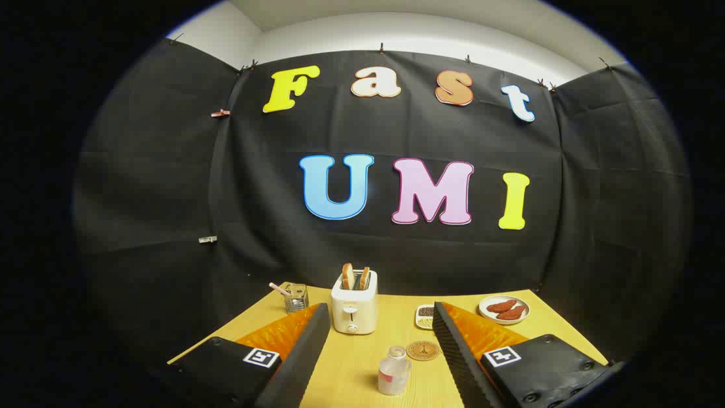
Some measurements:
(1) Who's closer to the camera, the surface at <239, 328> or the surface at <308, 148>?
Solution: The surface at <239, 328>
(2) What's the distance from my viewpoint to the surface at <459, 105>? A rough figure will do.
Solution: About 832 millimeters
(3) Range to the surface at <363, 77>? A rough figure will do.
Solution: About 856 millimeters
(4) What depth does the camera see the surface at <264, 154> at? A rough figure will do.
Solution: About 896 millimeters
